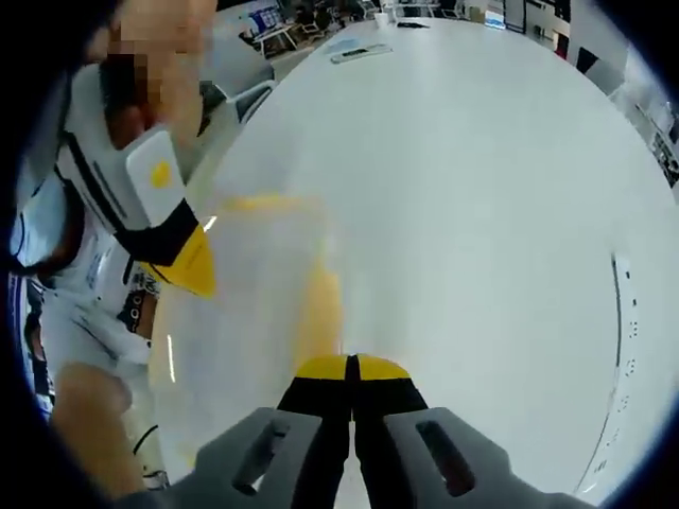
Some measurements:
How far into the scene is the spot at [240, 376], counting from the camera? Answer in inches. 6.7
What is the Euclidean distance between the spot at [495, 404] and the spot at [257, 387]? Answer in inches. 7.8
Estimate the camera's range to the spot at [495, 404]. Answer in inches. 4.5
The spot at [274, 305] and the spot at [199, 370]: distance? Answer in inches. 5.0
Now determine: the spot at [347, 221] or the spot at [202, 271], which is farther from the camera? spot at [347, 221]
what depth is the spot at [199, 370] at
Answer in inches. 7.2
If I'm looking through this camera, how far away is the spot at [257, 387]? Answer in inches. 6.4
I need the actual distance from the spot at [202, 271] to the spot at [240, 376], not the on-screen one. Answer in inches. 5.6
